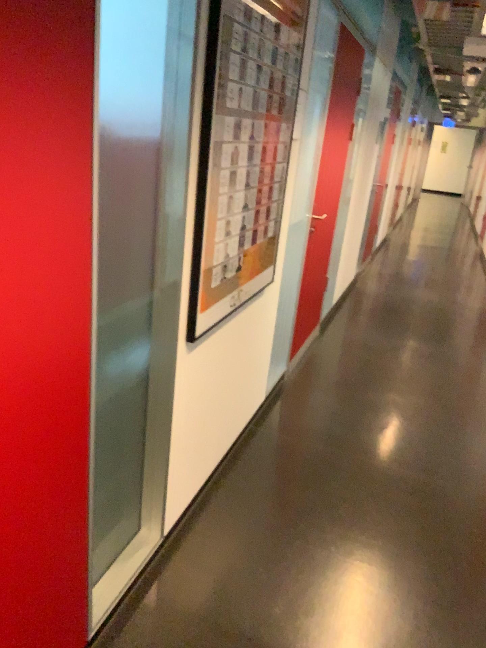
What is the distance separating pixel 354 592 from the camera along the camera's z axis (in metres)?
1.95

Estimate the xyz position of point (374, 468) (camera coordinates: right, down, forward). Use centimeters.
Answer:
(66, 75, 270)

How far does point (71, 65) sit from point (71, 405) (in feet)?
2.33

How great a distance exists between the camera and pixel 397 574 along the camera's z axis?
205 cm

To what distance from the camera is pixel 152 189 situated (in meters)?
1.59

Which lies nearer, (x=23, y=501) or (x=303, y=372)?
(x=23, y=501)

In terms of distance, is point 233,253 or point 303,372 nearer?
point 233,253

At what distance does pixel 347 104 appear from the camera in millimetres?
3707

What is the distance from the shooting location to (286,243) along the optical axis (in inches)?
114

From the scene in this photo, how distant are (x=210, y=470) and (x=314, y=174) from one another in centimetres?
173

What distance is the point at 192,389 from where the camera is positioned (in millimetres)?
1979

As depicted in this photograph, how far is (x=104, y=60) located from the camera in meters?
1.19

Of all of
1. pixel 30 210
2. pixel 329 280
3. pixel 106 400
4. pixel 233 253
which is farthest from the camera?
pixel 329 280

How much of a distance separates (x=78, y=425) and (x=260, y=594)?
1.04 meters

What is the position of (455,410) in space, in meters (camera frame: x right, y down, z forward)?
(1.34, 0.58, 3.40)

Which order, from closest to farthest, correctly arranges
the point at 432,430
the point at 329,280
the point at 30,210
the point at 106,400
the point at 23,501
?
1. the point at 30,210
2. the point at 23,501
3. the point at 106,400
4. the point at 432,430
5. the point at 329,280

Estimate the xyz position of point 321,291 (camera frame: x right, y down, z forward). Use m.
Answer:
(0.63, -0.20, 4.30)

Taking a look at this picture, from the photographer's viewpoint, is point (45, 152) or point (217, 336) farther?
point (217, 336)

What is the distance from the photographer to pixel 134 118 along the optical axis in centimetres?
145

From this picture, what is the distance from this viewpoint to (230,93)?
1.68 metres

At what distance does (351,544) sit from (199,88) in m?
1.78

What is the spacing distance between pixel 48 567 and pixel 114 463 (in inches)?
21.1

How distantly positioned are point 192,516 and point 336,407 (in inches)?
52.0
